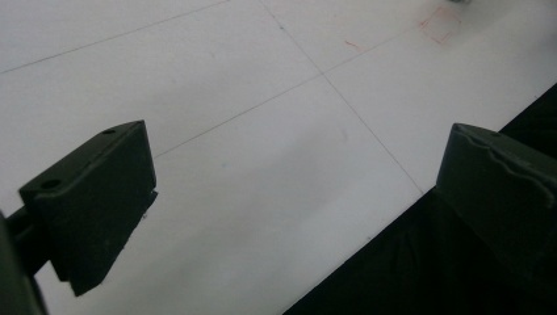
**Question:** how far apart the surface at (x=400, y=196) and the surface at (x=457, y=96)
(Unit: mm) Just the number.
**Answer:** 106

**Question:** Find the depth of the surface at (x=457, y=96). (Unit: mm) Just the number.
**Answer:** 222

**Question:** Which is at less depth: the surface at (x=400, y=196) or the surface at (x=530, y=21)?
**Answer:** surface at (x=400, y=196)

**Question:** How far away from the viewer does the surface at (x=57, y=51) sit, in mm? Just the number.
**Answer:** 178

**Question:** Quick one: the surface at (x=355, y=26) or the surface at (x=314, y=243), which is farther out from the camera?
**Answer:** surface at (x=355, y=26)

